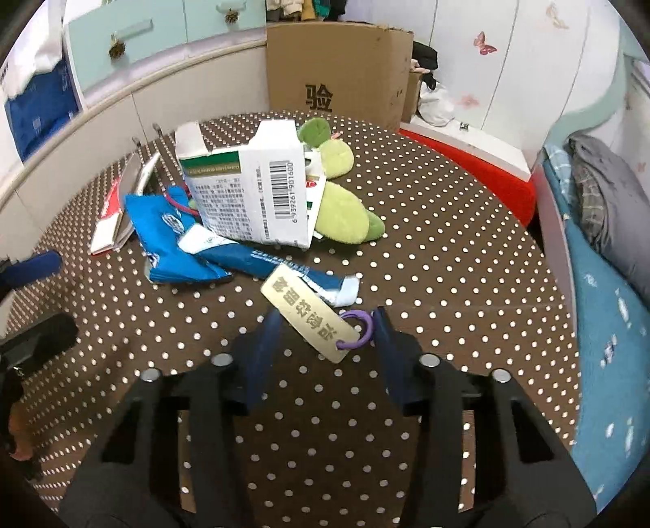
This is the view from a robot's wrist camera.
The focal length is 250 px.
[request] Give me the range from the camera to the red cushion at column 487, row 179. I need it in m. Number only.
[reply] 0.958
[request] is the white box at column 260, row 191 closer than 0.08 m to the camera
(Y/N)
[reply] N
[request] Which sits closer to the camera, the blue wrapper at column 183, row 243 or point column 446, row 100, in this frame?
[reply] blue wrapper at column 183, row 243
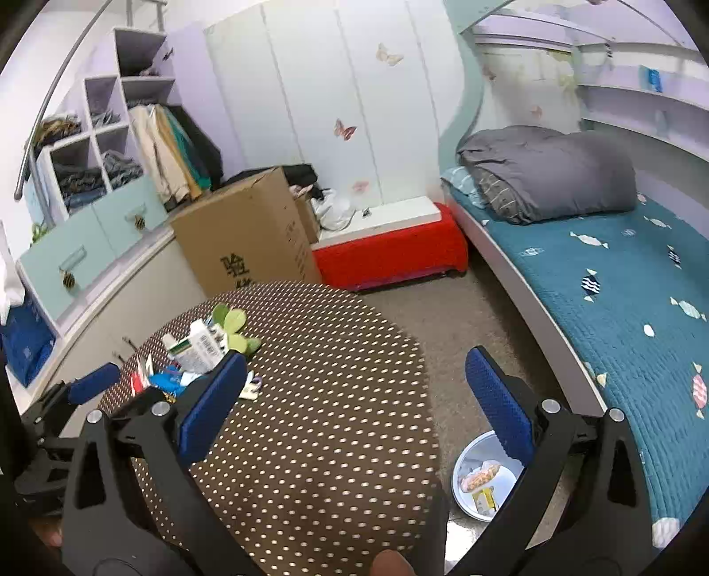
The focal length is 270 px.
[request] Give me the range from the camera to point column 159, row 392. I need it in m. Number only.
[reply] 0.114
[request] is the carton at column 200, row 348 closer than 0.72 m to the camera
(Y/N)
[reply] Y
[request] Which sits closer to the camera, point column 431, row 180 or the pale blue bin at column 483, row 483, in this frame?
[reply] pale blue bin at column 483, row 483
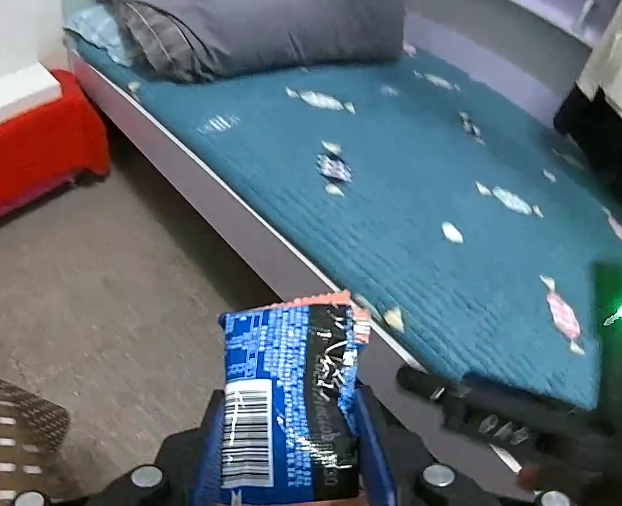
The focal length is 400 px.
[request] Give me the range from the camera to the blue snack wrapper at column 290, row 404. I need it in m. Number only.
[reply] 0.104
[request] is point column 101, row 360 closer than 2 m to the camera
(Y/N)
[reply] Y
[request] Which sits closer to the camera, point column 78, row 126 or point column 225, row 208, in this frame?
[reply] point column 225, row 208
